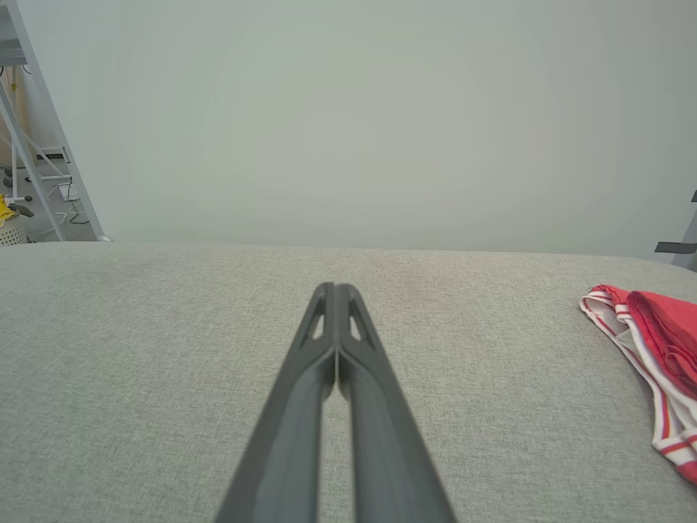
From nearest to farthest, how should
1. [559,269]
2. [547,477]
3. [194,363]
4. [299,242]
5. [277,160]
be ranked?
1. [547,477]
2. [194,363]
3. [559,269]
4. [277,160]
5. [299,242]

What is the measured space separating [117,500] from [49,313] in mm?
250

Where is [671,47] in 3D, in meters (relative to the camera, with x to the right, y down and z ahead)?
(0.446, -0.295, 0.496)

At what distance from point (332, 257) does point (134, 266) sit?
255 mm

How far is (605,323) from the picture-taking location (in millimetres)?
333

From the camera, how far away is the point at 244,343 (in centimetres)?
30.9

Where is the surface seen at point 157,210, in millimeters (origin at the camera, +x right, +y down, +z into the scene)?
(-427, -114, 768)

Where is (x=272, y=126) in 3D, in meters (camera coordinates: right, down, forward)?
(-0.137, -0.243, 0.630)

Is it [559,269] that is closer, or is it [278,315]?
[278,315]

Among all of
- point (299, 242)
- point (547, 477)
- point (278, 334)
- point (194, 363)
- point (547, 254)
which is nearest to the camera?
point (547, 477)

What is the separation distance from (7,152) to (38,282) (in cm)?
278.2

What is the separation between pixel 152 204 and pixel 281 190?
313 millimetres

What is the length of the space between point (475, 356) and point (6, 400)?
37.9 centimetres

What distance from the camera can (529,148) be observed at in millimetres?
587

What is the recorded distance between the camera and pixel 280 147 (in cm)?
64.8

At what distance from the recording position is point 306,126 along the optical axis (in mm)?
621

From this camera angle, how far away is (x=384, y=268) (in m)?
0.432

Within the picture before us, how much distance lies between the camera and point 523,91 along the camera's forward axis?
548 millimetres

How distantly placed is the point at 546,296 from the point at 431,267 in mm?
122

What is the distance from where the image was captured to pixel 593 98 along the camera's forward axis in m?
0.541

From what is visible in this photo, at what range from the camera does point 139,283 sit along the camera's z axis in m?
0.399

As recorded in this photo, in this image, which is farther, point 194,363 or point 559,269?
point 559,269

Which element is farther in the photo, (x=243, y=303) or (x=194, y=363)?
(x=243, y=303)
